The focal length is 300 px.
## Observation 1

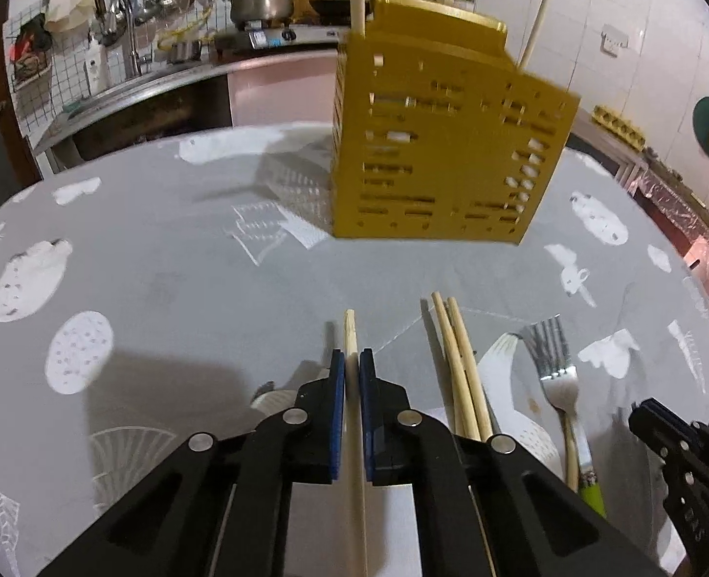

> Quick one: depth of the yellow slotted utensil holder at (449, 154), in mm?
160 millimetres
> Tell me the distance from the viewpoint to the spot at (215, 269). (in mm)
173 millimetres
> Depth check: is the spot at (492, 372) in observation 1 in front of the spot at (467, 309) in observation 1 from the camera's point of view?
yes
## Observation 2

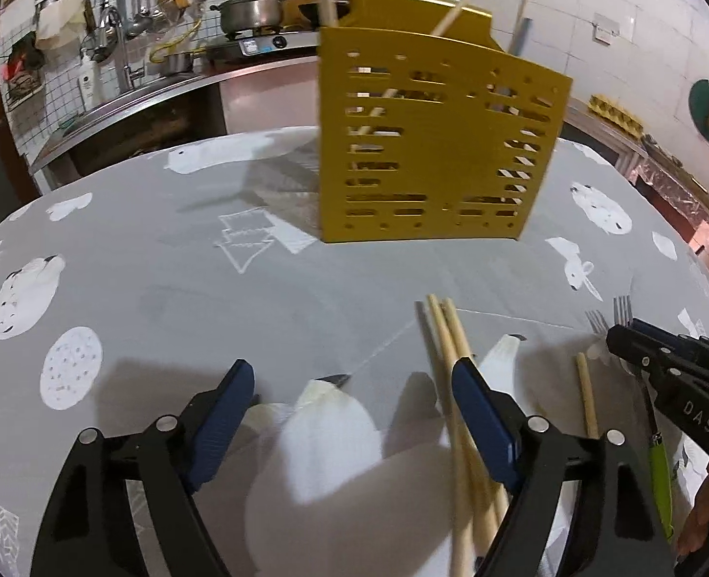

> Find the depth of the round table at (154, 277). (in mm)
165 millimetres
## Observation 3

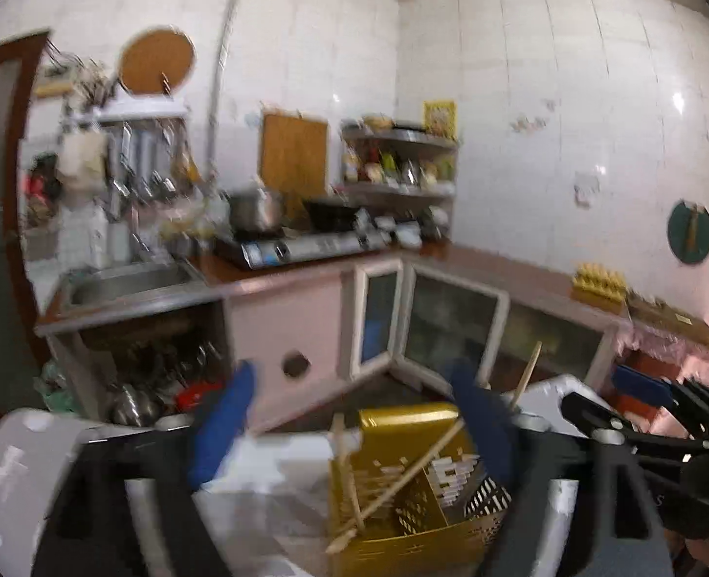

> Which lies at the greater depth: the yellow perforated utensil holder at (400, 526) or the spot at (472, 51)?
the spot at (472, 51)
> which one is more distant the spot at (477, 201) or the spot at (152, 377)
the spot at (477, 201)
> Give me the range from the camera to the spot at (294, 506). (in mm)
260 millimetres
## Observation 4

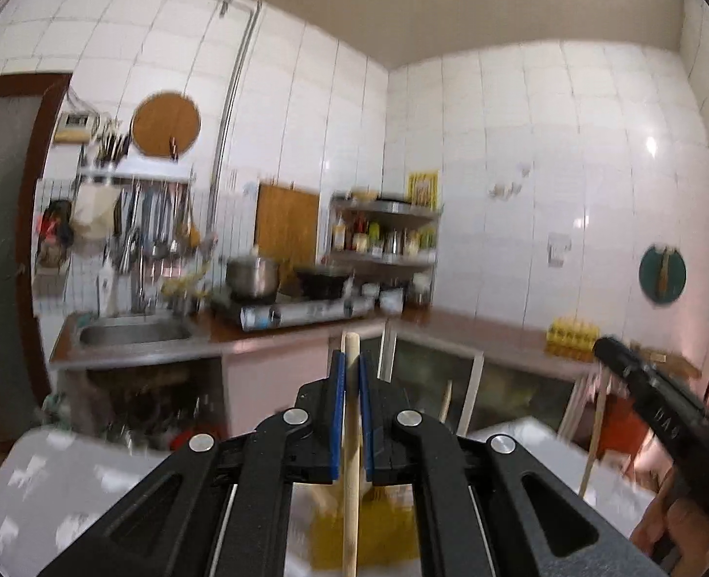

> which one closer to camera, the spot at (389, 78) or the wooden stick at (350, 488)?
the wooden stick at (350, 488)
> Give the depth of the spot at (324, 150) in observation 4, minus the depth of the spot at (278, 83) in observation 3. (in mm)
563 millimetres
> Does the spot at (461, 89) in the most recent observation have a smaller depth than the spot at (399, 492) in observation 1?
no
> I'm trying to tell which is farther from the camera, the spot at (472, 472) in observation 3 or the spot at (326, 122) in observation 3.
the spot at (326, 122) in observation 3
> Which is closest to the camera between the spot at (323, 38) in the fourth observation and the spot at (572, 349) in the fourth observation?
the spot at (572, 349) in the fourth observation
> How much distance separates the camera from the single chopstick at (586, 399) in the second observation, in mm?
123 millimetres
